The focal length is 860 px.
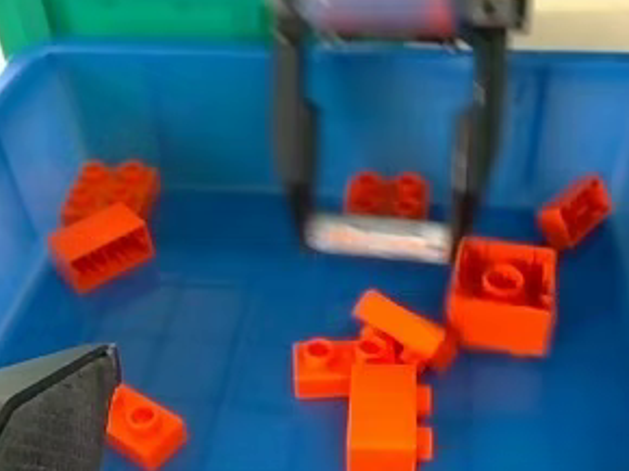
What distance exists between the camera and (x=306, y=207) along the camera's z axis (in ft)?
0.928

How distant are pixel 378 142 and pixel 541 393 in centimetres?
11.2

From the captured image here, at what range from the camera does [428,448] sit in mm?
225

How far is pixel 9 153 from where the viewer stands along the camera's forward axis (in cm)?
28.8

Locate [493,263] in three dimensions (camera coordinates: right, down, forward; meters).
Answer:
(0.056, 0.009, 0.268)

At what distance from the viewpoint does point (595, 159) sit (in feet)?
1.008

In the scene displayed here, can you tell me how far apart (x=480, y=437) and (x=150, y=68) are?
6.88 inches

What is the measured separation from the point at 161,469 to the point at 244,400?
33 mm

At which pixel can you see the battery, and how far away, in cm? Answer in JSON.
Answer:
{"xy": [378, 239], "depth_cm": 28.1}

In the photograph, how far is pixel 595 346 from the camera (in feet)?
0.853

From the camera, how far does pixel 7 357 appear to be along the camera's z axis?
0.267 m

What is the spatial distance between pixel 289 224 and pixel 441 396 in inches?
3.79

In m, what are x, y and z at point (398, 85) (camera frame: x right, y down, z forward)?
(0.029, -0.051, 0.300)

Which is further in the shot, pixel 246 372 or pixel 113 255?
pixel 113 255

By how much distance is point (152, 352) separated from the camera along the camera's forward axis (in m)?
0.268

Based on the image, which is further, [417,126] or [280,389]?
[417,126]

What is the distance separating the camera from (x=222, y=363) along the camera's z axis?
26.2 centimetres
